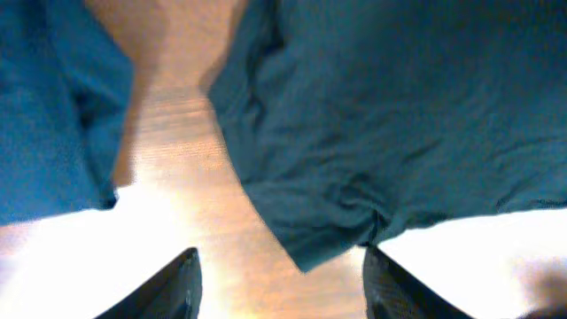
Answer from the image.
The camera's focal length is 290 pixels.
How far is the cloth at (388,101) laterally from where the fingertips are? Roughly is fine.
9 centimetres to the right or so.
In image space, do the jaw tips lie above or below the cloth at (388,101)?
In the shot, the jaw tips are below the cloth at (388,101).
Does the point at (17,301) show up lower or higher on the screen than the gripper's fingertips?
In the camera image, the point at (17,301) appears lower than the gripper's fingertips.
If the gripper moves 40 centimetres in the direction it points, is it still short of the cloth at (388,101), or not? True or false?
False
